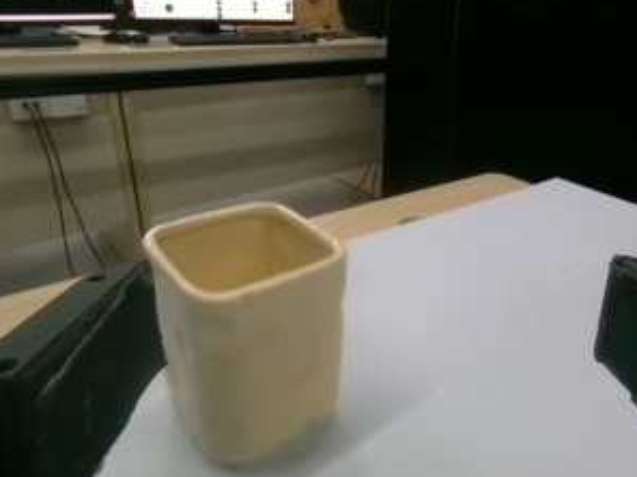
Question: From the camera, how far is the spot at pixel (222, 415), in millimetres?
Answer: I'd estimate 219 millimetres.

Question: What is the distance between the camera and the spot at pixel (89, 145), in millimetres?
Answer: Its depth is about 1314 millimetres.

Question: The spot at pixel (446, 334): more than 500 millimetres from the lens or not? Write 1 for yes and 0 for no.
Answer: 0

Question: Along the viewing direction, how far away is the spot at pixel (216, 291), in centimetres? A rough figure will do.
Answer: Close to 27 centimetres.

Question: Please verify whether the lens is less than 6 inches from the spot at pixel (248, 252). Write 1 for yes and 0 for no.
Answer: 0

